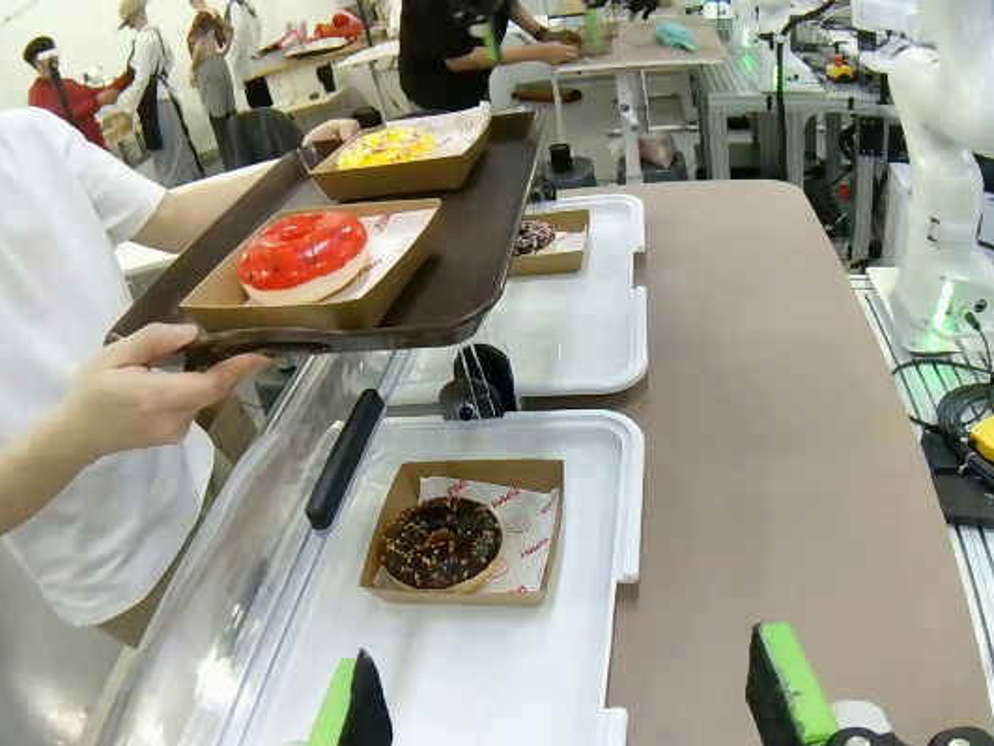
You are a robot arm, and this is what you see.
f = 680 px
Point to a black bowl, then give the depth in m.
I'd need a view that shows the black bowl, and this one doesn't.

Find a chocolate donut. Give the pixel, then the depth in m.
440,543, 0.51 meters

